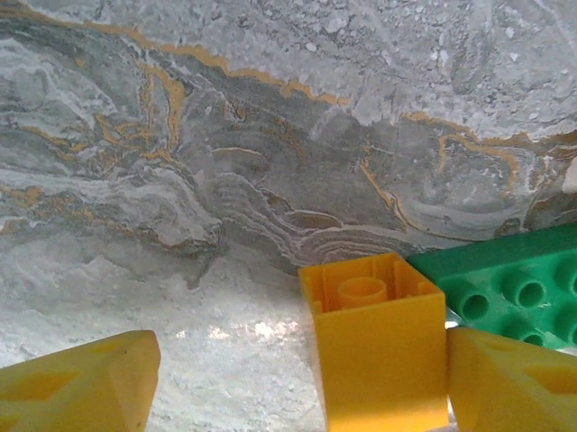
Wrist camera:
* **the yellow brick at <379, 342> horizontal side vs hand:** right
